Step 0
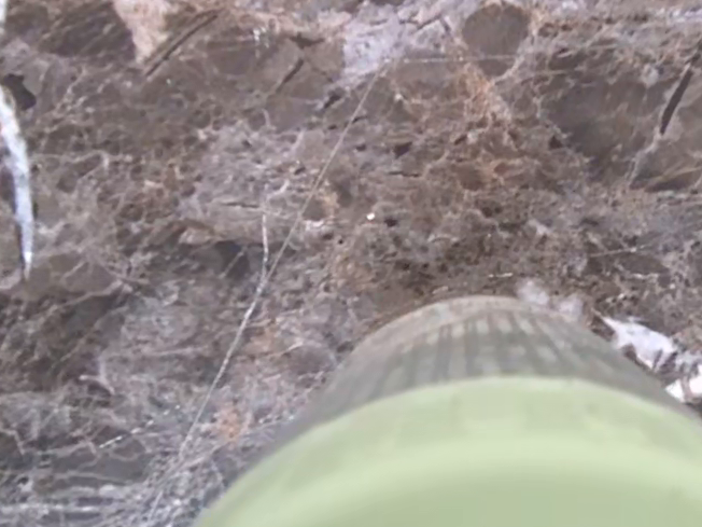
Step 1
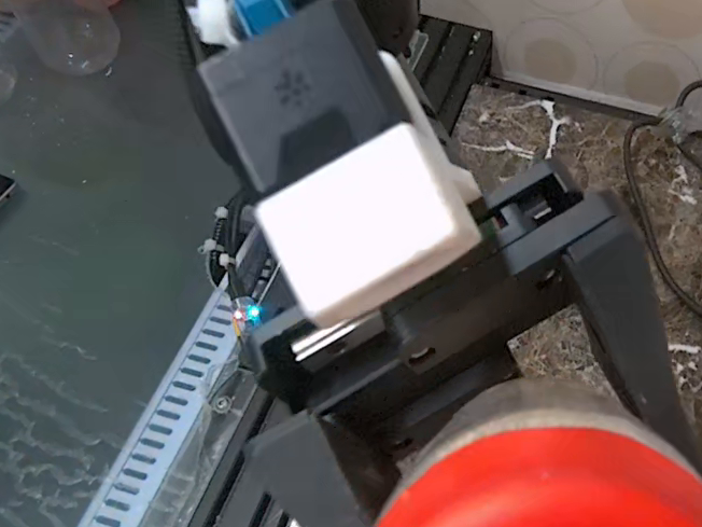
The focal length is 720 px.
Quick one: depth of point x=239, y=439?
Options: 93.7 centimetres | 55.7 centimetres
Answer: 55.7 centimetres
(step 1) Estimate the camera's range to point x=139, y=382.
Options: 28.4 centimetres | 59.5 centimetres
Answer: 59.5 centimetres
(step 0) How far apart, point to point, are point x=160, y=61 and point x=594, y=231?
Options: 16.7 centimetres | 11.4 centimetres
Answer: 11.4 centimetres
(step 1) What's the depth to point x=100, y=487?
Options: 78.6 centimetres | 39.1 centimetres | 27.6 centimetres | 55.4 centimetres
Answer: 55.4 centimetres
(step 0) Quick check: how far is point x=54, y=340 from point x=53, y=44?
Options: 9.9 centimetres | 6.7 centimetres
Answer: 6.7 centimetres
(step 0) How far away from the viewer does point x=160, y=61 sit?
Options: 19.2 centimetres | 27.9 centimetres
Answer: 19.2 centimetres
